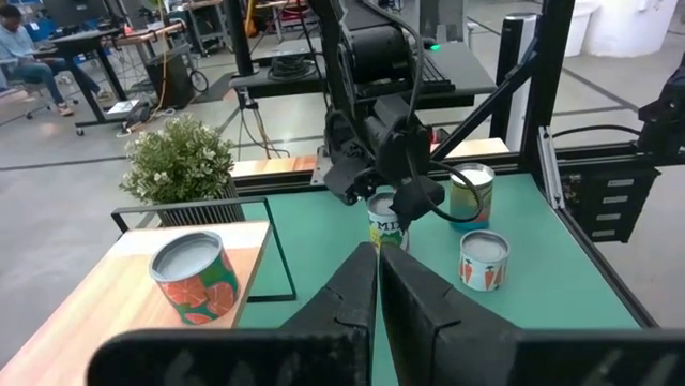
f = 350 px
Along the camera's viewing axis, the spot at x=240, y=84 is 42.4 inches out.
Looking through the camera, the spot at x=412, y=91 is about 14.7 inches away.
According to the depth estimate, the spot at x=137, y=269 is 15.1 inches from the camera.
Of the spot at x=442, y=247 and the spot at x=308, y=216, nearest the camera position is the spot at x=442, y=247.
